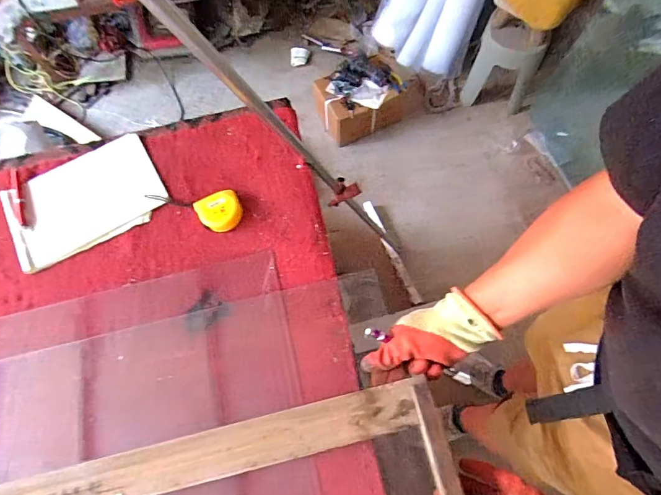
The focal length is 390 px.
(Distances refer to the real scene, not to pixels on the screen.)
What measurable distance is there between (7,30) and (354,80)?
1552 mm

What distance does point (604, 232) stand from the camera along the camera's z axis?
0.412 metres

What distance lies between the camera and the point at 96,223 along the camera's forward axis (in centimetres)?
68.3

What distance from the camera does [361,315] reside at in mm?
1416

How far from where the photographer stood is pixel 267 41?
2115 millimetres

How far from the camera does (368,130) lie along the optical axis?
175.4cm

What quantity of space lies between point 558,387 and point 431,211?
39.84 inches

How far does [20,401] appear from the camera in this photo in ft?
1.922

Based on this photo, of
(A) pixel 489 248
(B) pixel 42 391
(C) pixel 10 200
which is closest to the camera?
(B) pixel 42 391

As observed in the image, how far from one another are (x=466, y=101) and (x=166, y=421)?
5.906ft

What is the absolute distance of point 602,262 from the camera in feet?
1.387

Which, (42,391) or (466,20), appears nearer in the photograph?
(42,391)

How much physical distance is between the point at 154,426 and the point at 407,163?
147.0 cm

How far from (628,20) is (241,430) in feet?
8.722

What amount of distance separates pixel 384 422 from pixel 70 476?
42.0 cm

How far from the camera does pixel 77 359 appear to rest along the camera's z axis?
602 millimetres

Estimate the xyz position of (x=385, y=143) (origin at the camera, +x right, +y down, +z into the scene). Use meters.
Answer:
(0.254, -0.481, 1.769)

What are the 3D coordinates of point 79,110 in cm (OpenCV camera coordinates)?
(-125.8, -69.0, 192.9)

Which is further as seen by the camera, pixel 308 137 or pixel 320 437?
pixel 308 137

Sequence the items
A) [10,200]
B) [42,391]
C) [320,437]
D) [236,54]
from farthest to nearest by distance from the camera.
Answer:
[236,54]
[10,200]
[42,391]
[320,437]

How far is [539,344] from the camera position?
2.460 ft

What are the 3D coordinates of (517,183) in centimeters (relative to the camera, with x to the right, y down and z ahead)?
(80.8, -27.8, 166.4)

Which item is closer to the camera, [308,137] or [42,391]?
[42,391]
